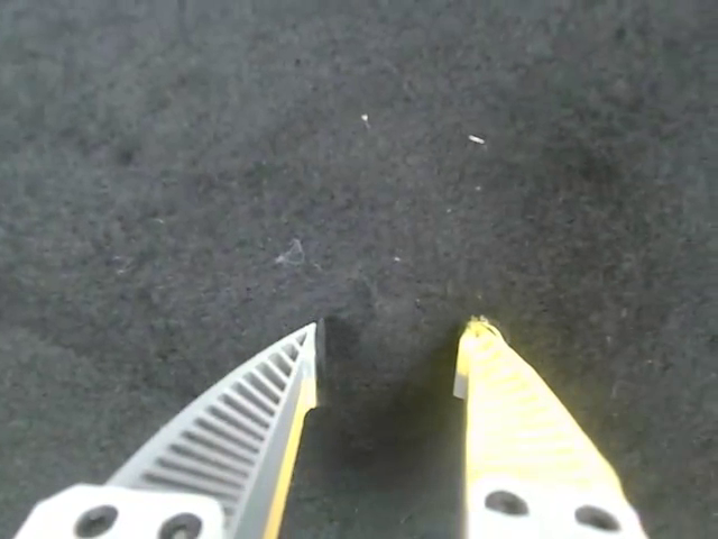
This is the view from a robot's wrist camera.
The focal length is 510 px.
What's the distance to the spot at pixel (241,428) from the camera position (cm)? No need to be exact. I'd estimate 9 centimetres.
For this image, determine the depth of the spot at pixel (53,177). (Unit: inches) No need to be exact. Roughly 4 inches.
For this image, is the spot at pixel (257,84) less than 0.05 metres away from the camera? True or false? False
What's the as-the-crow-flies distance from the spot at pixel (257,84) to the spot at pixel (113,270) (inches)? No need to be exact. The distance is about 2 inches.
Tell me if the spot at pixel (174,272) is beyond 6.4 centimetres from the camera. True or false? True
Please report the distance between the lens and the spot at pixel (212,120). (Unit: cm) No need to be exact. Its depth is about 11 centimetres.
